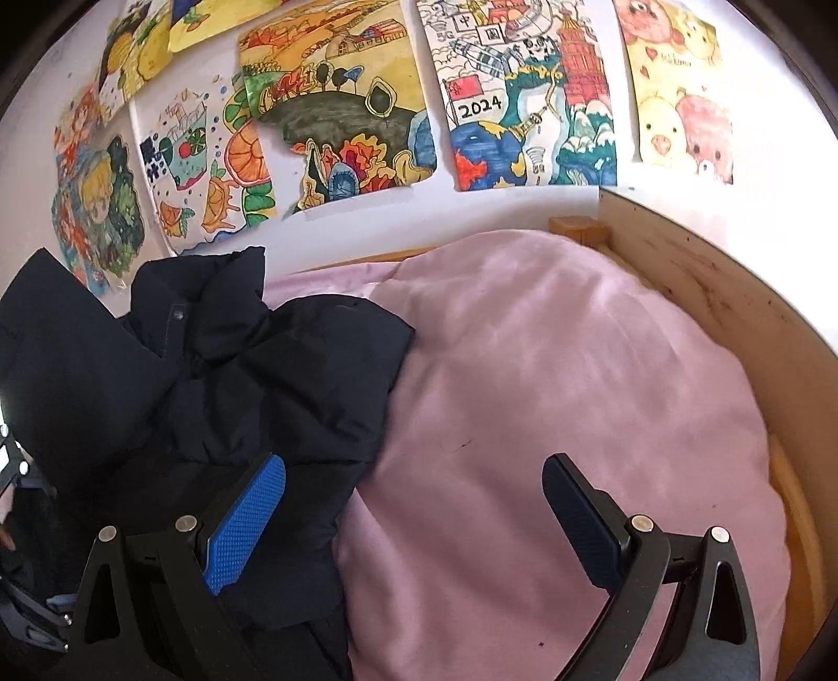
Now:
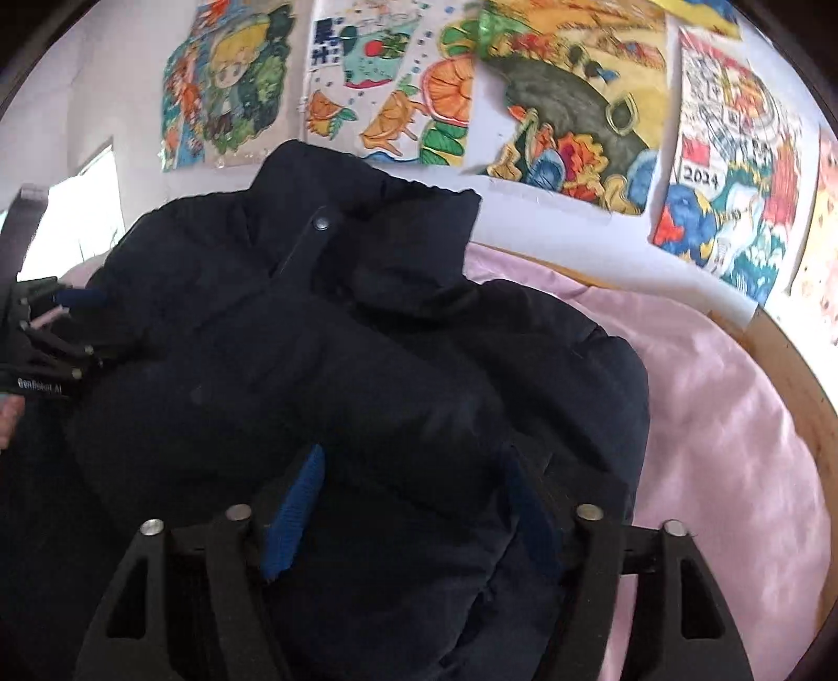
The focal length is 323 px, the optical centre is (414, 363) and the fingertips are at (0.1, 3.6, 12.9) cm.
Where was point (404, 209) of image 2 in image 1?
[214, 281]
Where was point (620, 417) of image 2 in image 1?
[326, 369]
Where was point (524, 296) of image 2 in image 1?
[293, 306]
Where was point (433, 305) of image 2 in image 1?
[245, 341]
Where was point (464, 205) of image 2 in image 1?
[247, 261]
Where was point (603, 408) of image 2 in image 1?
[311, 368]
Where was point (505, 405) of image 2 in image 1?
[265, 390]
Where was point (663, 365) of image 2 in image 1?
[440, 300]
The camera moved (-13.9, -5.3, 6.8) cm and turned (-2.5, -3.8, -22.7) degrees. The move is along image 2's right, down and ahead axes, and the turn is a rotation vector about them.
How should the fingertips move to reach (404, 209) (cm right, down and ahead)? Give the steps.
Same point in image 1: (214, 281)
Lens distortion: too large to triangulate
Depth: about 23.2 cm
Right of the camera: about -0.8 cm
Down from the camera: about -12.1 cm
From the fingertips = (right, down, depth) - fingertips = (-0.8, -12.1, 23.2) - (0.1, 3.6, 12.9) = (-0.9, -15.7, 10.3) cm
Is that point where the fingertips would close? no
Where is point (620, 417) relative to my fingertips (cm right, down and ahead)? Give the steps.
Same point in image 1: (326, 369)
Lens distortion: too large to triangulate
Depth: about 14.3 cm
Right of the camera: about 10.8 cm
Down from the camera: about 2.8 cm
From the fingertips = (right, down, depth) - fingertips = (10.8, 2.8, 14.3) - (0.1, 3.6, 12.9) = (10.7, -0.8, 1.4) cm
Is that point where the fingertips would close? no
